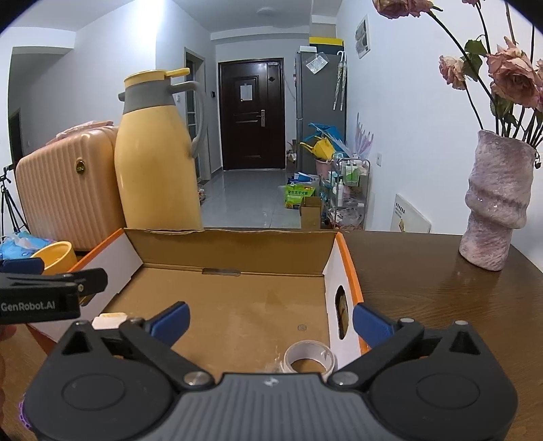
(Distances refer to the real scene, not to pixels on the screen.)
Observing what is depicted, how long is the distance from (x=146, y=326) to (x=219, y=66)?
4.861 meters

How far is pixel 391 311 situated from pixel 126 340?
11.51 inches

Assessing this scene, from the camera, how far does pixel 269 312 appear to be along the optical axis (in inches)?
11.38

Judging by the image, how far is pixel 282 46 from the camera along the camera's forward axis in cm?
333.3

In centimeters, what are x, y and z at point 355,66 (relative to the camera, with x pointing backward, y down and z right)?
(-185.2, -168.0, 78.3)

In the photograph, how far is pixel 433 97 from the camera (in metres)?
0.769

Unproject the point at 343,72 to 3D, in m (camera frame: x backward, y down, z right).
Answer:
(-2.213, -1.894, 0.776)

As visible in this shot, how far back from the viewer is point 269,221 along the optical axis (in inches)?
98.84

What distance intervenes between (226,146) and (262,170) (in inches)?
31.51

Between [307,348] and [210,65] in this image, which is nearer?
[307,348]

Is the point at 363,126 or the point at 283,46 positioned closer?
the point at 363,126

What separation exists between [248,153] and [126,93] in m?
4.246

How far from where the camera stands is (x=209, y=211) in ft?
9.316

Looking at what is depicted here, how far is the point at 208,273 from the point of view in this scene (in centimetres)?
35.9

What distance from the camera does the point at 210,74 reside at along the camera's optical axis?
3505 millimetres

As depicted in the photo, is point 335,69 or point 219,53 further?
point 219,53

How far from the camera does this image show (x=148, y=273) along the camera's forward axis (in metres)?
0.357

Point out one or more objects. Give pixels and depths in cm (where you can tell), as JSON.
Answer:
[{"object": "charger", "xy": [109, 321], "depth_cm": 21.1}, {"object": "wooden table", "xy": [424, 288], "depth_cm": 31.4}, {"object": "pink vase", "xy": [495, 210]}]
